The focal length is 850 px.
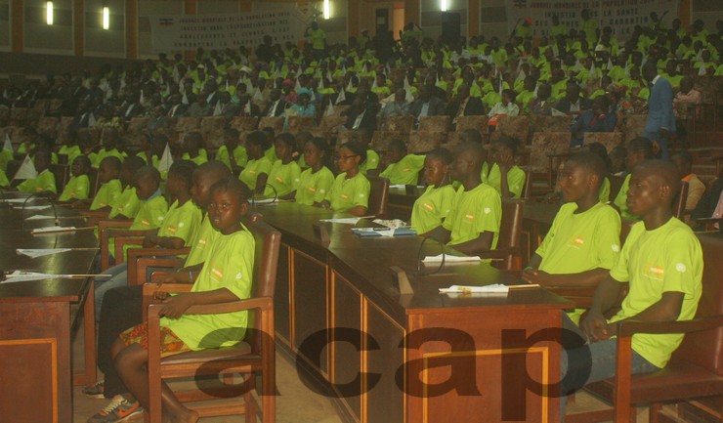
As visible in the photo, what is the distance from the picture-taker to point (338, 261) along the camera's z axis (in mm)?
3994

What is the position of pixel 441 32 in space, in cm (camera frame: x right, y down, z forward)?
(226, -507, 2416)

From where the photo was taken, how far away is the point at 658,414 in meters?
3.75

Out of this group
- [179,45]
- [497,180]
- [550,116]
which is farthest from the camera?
[179,45]

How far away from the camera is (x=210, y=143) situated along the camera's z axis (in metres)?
14.8

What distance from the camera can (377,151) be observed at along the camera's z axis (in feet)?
38.4

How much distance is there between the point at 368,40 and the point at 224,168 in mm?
17188

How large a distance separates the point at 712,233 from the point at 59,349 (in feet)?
8.98

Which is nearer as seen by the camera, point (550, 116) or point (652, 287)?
point (652, 287)

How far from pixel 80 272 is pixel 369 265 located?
1.35 m

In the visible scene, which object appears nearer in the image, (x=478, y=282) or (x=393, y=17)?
(x=478, y=282)

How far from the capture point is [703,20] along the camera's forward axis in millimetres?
20312

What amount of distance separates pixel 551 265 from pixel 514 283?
0.93m

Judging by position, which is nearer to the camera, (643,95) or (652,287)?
(652,287)

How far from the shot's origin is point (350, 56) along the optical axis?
19.3 meters

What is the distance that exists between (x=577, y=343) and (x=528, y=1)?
56.0 feet

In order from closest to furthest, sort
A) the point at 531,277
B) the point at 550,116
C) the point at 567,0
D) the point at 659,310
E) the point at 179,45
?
the point at 659,310 < the point at 531,277 < the point at 550,116 < the point at 567,0 < the point at 179,45

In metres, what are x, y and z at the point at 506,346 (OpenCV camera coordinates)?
(0.49, 0.46, 2.89)

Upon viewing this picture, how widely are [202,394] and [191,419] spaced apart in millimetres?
451

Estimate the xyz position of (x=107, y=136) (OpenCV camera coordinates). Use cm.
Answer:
(-361, -107, 1213)

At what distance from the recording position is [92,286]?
475cm

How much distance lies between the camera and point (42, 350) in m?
3.34

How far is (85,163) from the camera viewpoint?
346 inches
